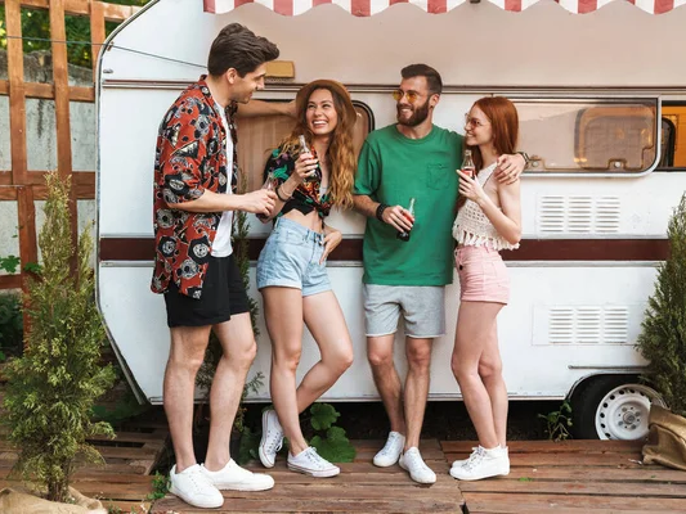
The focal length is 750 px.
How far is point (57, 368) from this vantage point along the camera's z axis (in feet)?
10.9

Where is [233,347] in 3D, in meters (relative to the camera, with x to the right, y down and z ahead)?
(-0.55, 0.45, 3.74)

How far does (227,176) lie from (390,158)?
3.23 feet

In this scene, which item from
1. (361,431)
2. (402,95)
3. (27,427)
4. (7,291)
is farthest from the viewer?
(7,291)

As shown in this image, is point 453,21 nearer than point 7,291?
Yes

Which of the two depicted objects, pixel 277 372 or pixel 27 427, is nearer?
pixel 27 427

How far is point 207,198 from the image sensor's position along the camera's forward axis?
3.35m

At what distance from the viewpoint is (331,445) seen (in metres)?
4.34

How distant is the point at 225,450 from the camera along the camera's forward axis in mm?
3822

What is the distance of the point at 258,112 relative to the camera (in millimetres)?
4167

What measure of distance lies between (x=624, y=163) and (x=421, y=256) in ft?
4.45

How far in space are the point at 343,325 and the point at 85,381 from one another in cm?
137

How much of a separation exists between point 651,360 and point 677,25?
1.95 meters

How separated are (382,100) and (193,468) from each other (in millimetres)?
2253

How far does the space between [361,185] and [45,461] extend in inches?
82.7

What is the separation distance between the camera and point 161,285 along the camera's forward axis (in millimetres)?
3513

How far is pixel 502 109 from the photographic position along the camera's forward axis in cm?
386

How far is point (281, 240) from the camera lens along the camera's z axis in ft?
12.9

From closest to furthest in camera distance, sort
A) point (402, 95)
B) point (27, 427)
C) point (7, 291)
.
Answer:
point (27, 427)
point (402, 95)
point (7, 291)

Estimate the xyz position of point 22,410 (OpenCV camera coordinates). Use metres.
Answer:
(-1.41, 0.68, 3.31)

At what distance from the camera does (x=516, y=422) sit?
5196mm

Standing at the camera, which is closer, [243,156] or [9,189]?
[243,156]

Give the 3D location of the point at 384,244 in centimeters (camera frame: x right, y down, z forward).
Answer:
(23, -7, 415)
